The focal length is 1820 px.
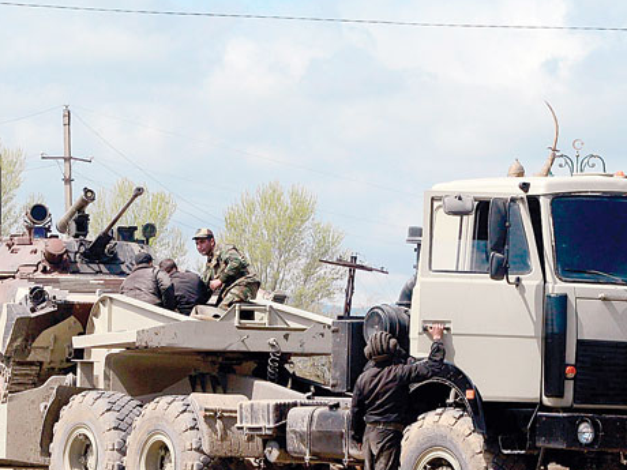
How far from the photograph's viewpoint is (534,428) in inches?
555

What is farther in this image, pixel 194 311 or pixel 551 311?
pixel 194 311

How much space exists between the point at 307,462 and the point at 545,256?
3.15 m

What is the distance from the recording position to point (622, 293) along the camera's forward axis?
46.9 feet

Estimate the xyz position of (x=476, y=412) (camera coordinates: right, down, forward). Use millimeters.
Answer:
(1264, 1375, 14131)

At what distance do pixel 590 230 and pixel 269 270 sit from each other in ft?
139

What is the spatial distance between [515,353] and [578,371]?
513 mm

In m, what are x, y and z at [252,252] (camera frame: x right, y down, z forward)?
(-1.89, 0.55, 56.76)

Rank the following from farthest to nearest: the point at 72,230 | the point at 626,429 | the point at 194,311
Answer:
the point at 72,230, the point at 194,311, the point at 626,429

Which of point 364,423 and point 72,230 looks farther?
point 72,230

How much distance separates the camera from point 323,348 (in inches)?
701

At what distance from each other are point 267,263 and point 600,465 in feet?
140

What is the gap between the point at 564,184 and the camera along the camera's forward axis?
47.9 ft

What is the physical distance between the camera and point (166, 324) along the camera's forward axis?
17.8 m

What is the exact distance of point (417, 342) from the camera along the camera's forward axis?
1481 centimetres

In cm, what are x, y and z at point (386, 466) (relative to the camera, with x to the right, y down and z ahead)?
(58, 186, 1458)

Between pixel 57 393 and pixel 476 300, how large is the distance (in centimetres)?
659

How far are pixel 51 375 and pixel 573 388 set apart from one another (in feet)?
28.4

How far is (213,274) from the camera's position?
1972 cm

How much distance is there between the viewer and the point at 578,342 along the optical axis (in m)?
14.2

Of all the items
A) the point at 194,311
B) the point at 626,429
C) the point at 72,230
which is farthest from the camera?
the point at 72,230

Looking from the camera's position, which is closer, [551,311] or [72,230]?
[551,311]

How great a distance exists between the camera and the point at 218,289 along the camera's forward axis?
19.5 m
